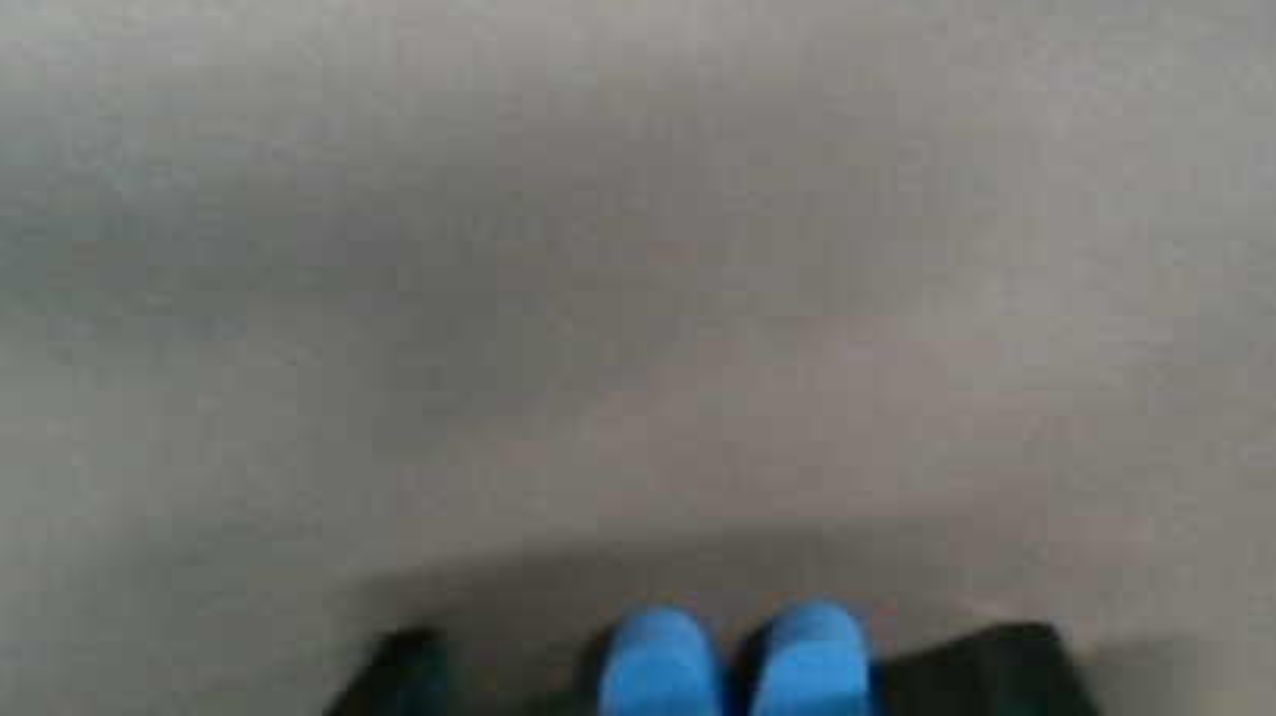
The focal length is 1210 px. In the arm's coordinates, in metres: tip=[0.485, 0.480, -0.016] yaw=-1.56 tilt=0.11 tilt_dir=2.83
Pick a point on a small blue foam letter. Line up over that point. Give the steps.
Small blue foam letter: at (661, 714)
Where the gripper would land: (724, 660)
Gap right in the image ≈ -0.005 m
Gap up in the image ≈ 0.006 m (measured in the arm's xy plane; from this camera angle, the point appears below the landing spot)
Image right, in the arm's axes = (cos(yaw), sin(yaw)) = (cos(-1.56), sin(-1.56)) = (0.011, -1.000)
Image up, in the arm's axes = (-sin(yaw), cos(yaw)) = (1.000, 0.011)
Move = gap right × image right + gap up × image up = -0.005 × (0.011, -1.000) + 0.006 × (1.000, 0.011) = (0.006, 0.005) m
New position = tip + move = (0.485, 0.480) + (0.006, 0.005) = (0.491, 0.485) m
Length of the move = √(0.006² + 0.005²) = 0.008 m
Lined up before the move (within 0.02 m)? 0.008 < 0.02, so yes
